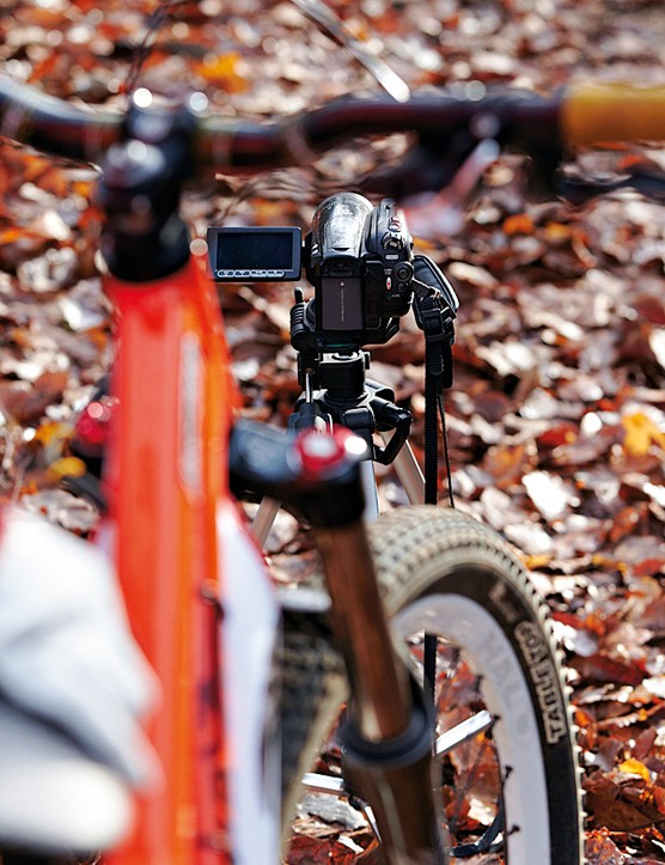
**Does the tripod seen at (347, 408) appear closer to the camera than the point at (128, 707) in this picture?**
no

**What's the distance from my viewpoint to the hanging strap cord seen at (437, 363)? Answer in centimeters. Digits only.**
137

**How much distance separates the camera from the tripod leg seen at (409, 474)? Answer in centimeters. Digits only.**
155

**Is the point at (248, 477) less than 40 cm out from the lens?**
no

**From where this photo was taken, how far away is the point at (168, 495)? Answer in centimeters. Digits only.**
100

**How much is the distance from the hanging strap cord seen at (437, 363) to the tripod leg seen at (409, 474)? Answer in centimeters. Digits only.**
20

